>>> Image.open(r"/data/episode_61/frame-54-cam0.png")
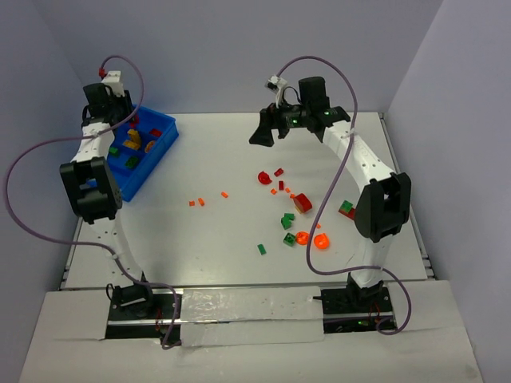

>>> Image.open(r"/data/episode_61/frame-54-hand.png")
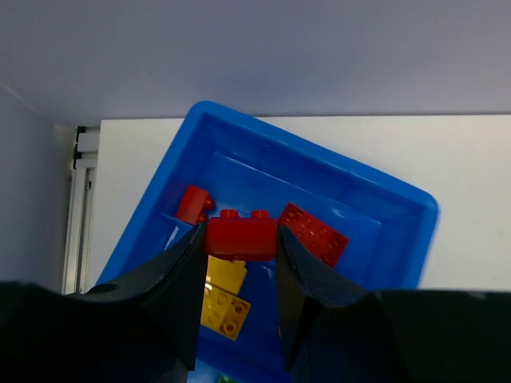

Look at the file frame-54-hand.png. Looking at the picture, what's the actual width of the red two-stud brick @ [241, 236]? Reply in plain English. In reality, the red two-stud brick @ [241, 236] is 0.7 inches wide.
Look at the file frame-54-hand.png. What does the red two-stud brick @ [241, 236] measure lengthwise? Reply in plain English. The overall length of the red two-stud brick @ [241, 236] works out to 1.2 inches.
